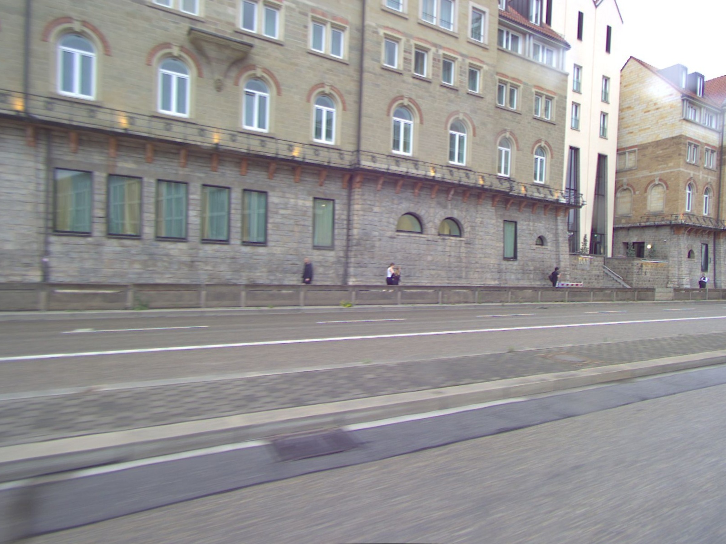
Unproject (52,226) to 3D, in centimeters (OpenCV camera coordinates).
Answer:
(-1097, -154, 1666)

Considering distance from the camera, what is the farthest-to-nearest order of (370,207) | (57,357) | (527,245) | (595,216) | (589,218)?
(595,216) > (589,218) > (527,245) > (370,207) > (57,357)

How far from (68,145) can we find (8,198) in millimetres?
2629

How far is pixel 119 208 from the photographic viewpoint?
17.7 metres

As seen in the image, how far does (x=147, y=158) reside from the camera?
18083mm

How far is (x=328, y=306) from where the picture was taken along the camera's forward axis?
1685 cm

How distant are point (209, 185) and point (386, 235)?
833cm

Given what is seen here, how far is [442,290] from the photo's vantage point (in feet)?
65.3

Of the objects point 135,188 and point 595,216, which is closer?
point 135,188

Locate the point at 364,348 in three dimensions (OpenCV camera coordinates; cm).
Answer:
(4, 134, 815)

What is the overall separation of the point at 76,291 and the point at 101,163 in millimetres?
5865

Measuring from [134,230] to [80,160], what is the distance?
2874mm

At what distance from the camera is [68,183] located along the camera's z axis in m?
17.0

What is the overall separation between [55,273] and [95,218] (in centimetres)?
230

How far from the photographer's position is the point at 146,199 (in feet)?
59.0

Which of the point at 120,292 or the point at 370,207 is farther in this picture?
the point at 370,207

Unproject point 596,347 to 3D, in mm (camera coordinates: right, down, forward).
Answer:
(4244, 1312, 7838)

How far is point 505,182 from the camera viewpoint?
26837 mm

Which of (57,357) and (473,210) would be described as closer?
(57,357)

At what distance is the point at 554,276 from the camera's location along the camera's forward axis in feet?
89.3

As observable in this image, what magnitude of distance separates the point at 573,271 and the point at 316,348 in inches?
1083

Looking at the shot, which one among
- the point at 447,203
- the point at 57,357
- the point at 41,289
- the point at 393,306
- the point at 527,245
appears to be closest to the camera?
the point at 57,357

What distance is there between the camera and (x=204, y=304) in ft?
49.4
